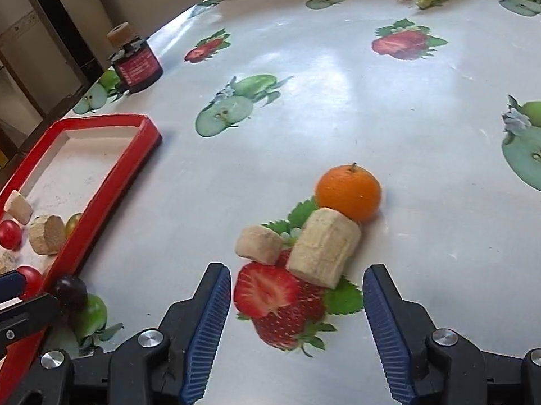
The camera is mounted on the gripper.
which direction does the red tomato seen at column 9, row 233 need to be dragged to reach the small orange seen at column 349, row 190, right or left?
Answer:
right
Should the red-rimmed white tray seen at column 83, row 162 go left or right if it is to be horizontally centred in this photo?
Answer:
right
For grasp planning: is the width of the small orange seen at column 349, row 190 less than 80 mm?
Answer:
yes
